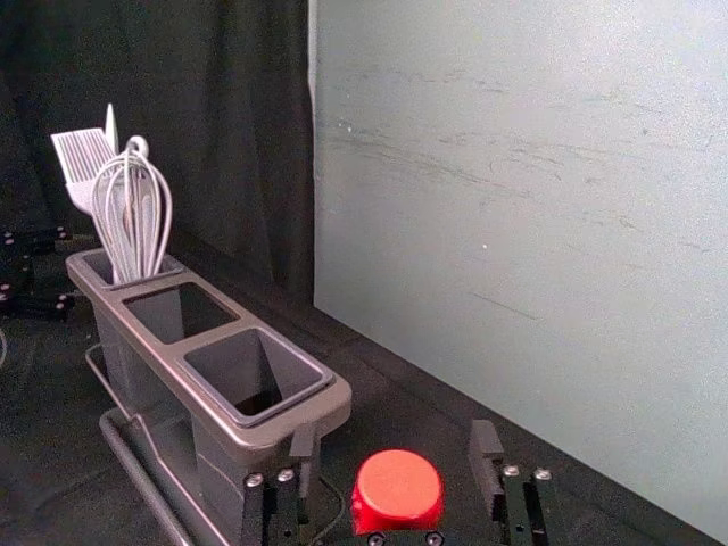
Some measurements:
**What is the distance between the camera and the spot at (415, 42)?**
About 717 mm

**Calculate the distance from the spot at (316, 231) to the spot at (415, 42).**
About 447 mm

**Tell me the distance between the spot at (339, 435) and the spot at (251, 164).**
About 678 mm

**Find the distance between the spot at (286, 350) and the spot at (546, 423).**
About 655 mm

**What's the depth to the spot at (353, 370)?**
About 476 mm

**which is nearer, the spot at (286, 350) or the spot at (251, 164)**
The spot at (286, 350)

